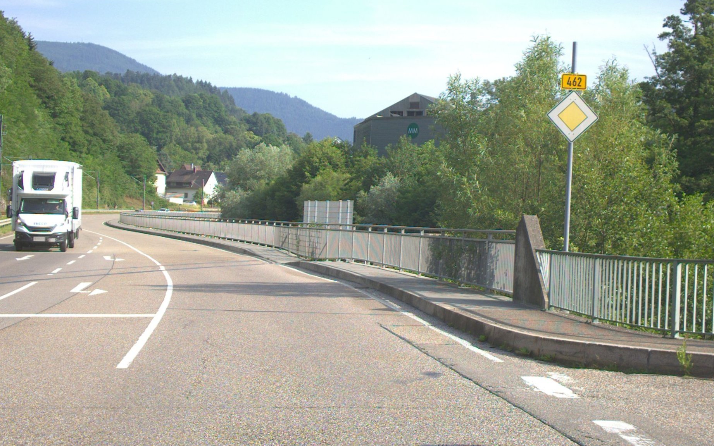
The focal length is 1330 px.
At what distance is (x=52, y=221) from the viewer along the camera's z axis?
53184 mm

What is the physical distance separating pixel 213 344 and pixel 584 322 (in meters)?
5.27

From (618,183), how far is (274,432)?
658 inches

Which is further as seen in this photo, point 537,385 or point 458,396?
point 537,385

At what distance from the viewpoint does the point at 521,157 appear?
2852 cm

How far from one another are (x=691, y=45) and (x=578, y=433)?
2891 inches

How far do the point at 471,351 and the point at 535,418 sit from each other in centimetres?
561

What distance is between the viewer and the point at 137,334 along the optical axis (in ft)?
59.5

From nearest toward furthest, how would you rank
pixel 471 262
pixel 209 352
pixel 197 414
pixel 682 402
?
pixel 197 414
pixel 682 402
pixel 209 352
pixel 471 262

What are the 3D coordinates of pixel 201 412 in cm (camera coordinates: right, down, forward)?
(-127, 154, 1087)

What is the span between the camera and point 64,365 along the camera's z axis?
555 inches

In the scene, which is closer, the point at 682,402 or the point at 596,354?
the point at 682,402

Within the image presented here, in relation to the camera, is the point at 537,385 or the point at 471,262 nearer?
the point at 537,385

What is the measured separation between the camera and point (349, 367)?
46.9 feet

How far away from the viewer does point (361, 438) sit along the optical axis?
9.51m

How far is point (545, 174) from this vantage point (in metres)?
25.9

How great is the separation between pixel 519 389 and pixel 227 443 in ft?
13.4

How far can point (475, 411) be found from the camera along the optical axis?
10893 mm

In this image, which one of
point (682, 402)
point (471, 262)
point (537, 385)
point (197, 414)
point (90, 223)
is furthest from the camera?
point (90, 223)

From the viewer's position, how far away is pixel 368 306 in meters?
24.5

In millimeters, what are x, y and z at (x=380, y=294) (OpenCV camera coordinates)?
(508, 1500, 28053)

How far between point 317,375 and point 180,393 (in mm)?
1874

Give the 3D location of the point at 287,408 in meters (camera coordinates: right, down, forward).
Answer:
(-0.57, 1.52, 10.93)
